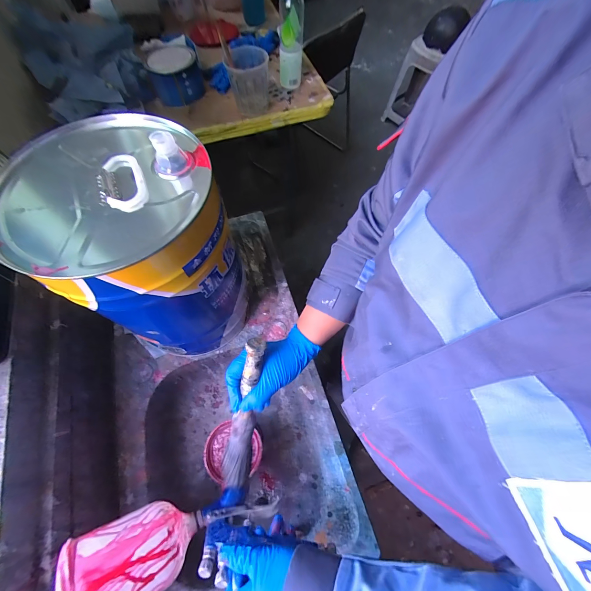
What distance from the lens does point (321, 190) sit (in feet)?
5.254

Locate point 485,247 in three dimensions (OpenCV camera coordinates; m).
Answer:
(0.128, -0.032, 0.179)

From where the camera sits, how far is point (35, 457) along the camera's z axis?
361 mm

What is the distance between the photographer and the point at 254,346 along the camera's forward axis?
33.7 cm

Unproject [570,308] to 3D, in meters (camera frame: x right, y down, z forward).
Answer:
(0.142, 0.007, 0.138)

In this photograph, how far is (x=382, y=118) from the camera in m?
1.762

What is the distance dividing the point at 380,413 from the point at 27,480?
0.456m

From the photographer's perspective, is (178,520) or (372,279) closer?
(372,279)

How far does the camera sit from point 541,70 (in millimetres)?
145

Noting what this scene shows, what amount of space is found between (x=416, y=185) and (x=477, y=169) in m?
0.059

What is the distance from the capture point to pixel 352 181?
169.1 cm

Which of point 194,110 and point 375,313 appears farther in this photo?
point 194,110

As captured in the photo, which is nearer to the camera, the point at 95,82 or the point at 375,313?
the point at 375,313

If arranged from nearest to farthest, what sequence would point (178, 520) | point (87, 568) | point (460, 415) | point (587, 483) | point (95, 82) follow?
point (587, 483) → point (460, 415) → point (87, 568) → point (178, 520) → point (95, 82)

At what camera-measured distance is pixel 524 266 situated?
0.160 metres

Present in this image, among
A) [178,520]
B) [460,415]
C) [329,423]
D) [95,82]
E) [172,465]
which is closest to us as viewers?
[460,415]

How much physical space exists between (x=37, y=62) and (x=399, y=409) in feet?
3.644

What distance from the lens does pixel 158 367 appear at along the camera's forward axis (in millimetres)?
558

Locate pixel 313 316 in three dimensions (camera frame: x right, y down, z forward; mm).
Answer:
(26, 31, 389)

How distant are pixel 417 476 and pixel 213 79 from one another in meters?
1.050

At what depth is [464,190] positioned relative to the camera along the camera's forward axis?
7.28 inches

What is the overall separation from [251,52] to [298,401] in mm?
883

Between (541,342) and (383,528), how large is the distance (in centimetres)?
120.4
